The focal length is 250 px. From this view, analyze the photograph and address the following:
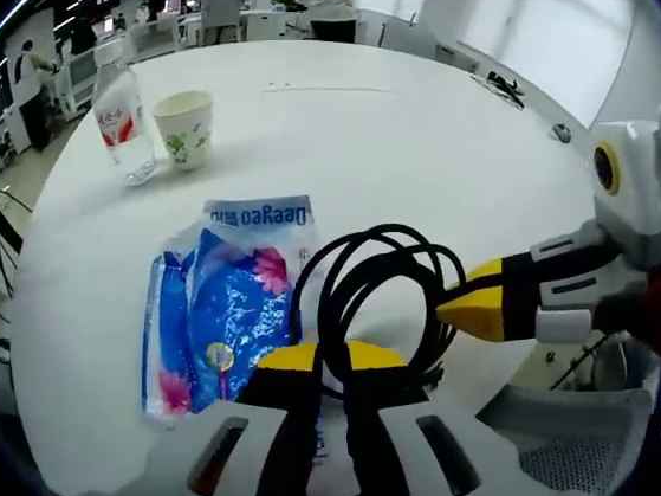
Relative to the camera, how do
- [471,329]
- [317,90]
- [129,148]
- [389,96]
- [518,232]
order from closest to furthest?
[471,329] < [129,148] < [518,232] < [317,90] < [389,96]

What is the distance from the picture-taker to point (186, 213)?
22.4 centimetres

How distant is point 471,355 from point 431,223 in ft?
0.50

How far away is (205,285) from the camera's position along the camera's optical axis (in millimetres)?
157

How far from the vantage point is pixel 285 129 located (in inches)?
13.00

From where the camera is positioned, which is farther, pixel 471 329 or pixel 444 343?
pixel 444 343

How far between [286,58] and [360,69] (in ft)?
0.70

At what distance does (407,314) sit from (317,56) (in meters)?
0.77

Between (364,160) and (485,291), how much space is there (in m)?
0.24

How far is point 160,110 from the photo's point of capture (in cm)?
20.0

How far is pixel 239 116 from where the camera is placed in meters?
0.34

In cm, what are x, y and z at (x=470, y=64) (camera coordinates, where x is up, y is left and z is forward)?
(182.6, -142.2, 172.4)

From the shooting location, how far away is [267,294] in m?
0.18

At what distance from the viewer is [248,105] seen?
36.0 cm

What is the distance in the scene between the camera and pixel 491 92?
90.5 centimetres

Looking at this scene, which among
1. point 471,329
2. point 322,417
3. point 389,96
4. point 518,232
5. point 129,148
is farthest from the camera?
point 389,96

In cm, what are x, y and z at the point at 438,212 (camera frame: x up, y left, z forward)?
(4.2, -13.1, 28.3)

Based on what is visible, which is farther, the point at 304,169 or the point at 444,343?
the point at 304,169

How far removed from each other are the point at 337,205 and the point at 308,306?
120 mm

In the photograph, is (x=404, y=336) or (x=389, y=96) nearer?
(x=404, y=336)

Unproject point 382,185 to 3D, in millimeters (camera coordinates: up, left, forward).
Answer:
(75, -63, 292)

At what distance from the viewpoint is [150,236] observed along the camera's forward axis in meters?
0.20

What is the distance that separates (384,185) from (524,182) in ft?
1.16
